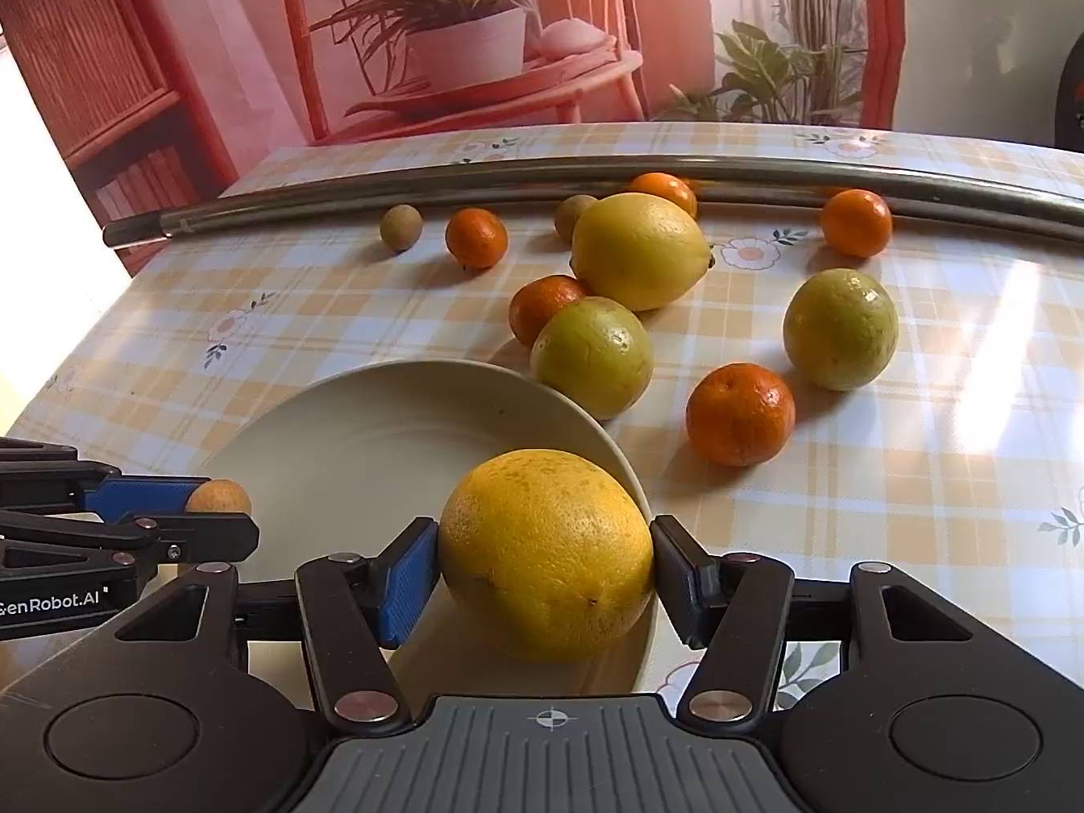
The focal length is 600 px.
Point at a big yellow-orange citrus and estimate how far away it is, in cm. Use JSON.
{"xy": [545, 550], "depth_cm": 11.4}
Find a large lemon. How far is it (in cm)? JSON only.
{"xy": [641, 248], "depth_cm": 25.0}
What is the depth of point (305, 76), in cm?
59.2
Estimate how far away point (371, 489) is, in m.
0.236
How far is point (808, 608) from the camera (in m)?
0.085
